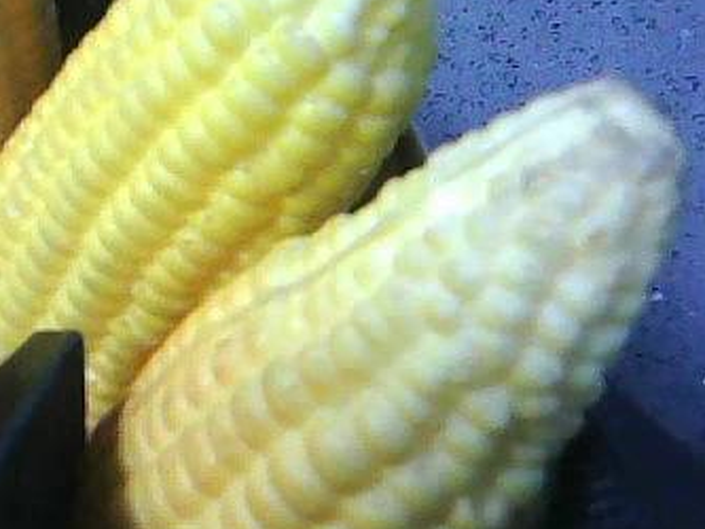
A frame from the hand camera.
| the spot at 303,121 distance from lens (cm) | 11.2 |
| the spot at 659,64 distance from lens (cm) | 31.8 |
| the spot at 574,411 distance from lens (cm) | 9.3 |
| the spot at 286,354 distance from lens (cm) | 9.3 |
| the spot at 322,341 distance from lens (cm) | 9.1 |
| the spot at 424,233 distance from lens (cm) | 8.9 |
